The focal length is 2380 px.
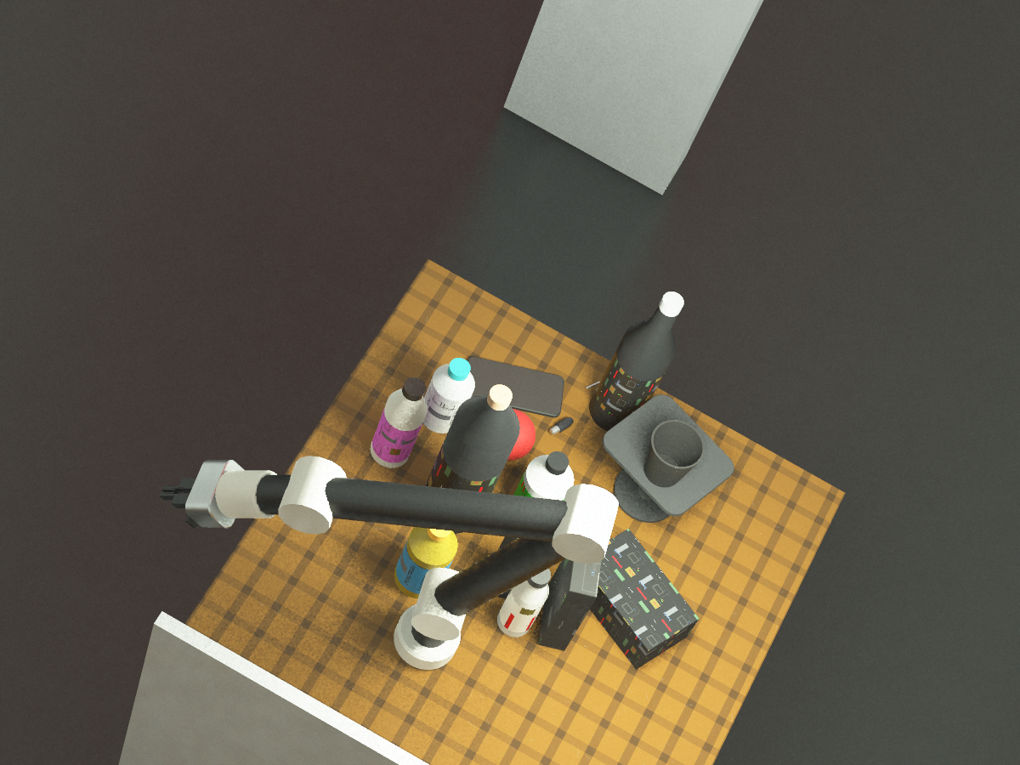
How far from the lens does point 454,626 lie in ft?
10.111

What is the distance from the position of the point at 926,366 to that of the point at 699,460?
1.668 metres

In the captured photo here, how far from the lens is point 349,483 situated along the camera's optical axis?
9.504 feet

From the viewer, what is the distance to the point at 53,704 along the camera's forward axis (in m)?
4.002

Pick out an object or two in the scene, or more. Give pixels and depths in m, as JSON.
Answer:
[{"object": "bottle", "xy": [524, 604], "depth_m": 3.169}]

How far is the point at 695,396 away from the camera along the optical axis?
4.620 meters

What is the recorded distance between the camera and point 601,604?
3.266 metres

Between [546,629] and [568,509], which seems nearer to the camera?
[568,509]

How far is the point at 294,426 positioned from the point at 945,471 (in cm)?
128.4

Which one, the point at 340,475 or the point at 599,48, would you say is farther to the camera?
the point at 599,48

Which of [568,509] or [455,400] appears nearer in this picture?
[568,509]

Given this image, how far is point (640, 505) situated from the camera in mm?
3395

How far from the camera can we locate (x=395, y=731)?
10.303 ft

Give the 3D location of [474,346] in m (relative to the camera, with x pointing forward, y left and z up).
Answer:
(3.477, 0.051, 0.053)

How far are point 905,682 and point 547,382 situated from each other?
1.284 m

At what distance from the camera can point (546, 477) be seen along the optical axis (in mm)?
3244

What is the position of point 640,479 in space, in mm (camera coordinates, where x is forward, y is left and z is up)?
(3281, -180, -134)

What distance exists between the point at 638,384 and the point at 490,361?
24.3 centimetres
